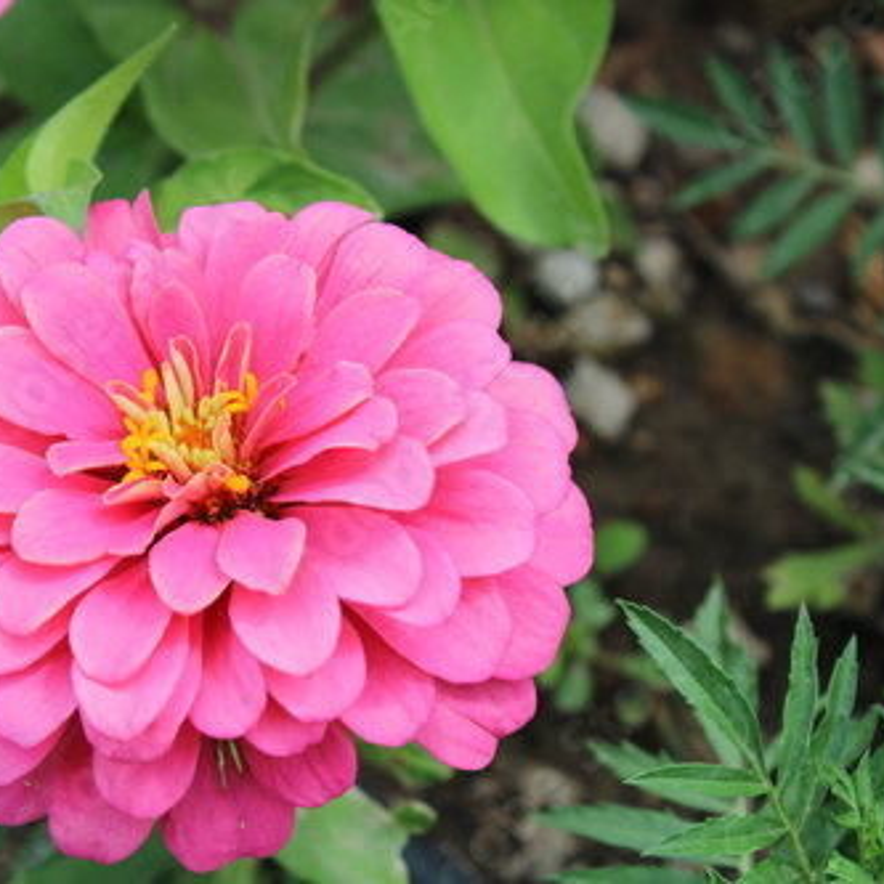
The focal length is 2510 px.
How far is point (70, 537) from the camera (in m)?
0.305
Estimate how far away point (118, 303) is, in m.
0.325
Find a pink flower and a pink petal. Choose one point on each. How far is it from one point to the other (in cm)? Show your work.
Pink flower: pixel (211, 521), depth ~ 32.6 cm
Pink petal: pixel (365, 479), depth ~ 30.9 cm
Gap in the image plane ~ 2.1 cm
Depth gap = 32.6 - 30.9 = 1.7 cm
Straight-line distance = sqrt(gap in the image plane**2 + depth gap**2) = sqrt(2.1**2 + 1.7**2) = 2.7 cm
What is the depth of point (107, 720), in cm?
29.6
